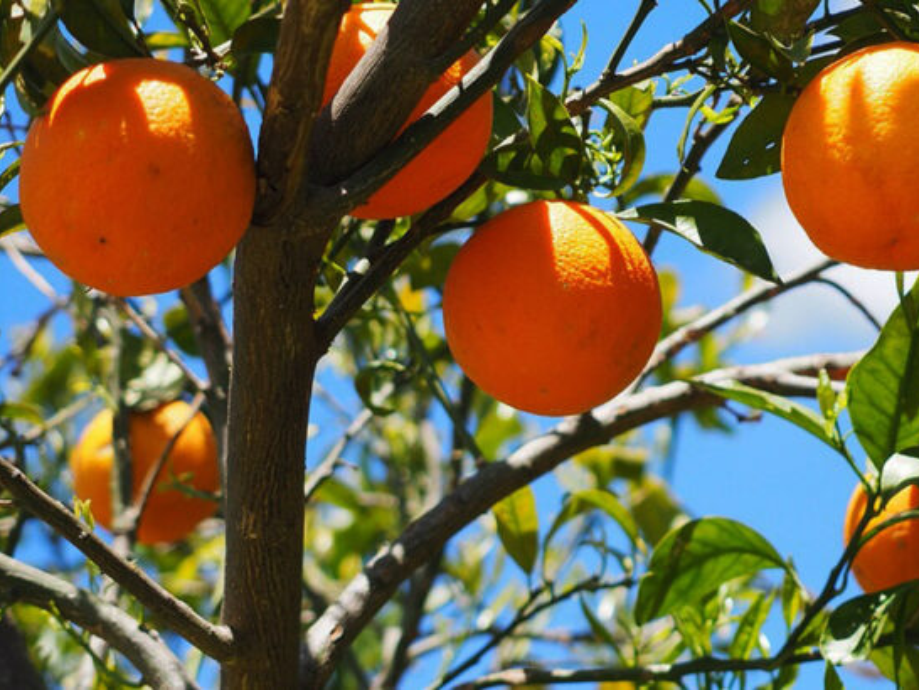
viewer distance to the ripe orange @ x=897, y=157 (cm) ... 70.7
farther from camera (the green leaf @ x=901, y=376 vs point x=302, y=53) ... green leaf @ x=901, y=376
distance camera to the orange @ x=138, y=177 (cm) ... 67.4
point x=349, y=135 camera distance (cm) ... 70.2
